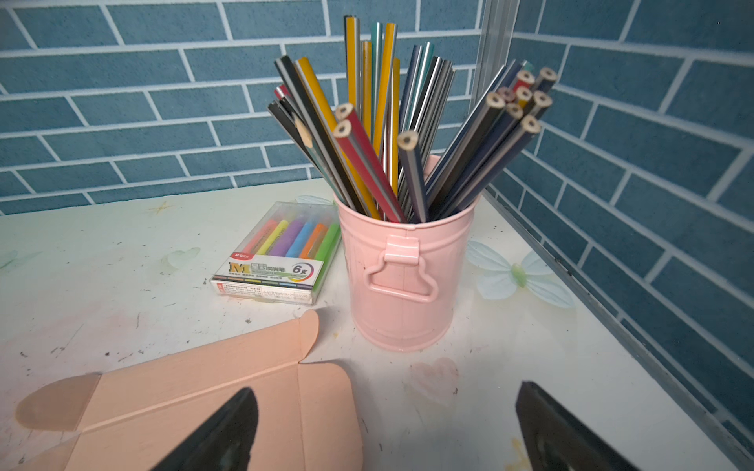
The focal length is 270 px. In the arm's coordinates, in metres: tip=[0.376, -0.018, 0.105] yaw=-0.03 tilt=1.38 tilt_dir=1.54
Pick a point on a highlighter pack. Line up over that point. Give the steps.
Highlighter pack: pixel (277, 261)
Spot straight below the gripper: below the image
Offset right in the image ≈ -0.105 m
Offset up in the image ≈ 0.160 m
Image right, in the arm's axes = (cos(yaw), sin(yaw)) = (cos(-0.03), sin(-0.03)) = (1.000, -0.030)
Image up, in the arm's axes = (-sin(yaw), cos(yaw)) = (0.030, 1.000)
Move = offset right * image right + offset up * image up = -0.105 * (1.000, -0.030) + 0.160 * (0.030, 1.000) = (-0.100, 0.163) m
Goal = tip + move = (0.376, -0.018) + (-0.100, 0.163) = (0.276, 0.145) m
Length of the move = sqrt((-0.100)^2 + 0.163^2) = 0.191 m
Already lined up (within 0.02 m)? 0.191 >= 0.02, so no
